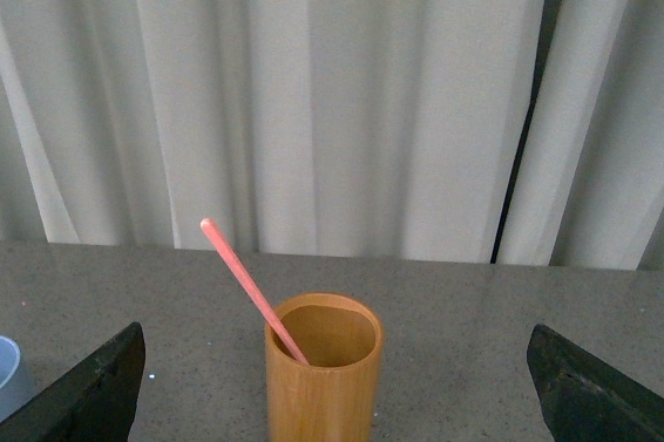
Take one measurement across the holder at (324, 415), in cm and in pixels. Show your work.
Real size: about 7.5 cm
Edge pixels: (268, 393), (375, 393)
Size in pixels = 375 - 268 = 107 px
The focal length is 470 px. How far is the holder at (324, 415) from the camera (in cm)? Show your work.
Depth = focal length * real size / size in pixels = 470 * 7.5 / 107 = 32.9 cm
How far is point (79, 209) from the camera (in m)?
0.655
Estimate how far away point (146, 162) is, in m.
0.655
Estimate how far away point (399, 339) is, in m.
0.499
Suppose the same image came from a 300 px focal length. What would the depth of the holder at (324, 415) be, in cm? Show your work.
Depth = focal length * real size / size in pixels = 300 * 7.5 / 107 = 21.0 cm
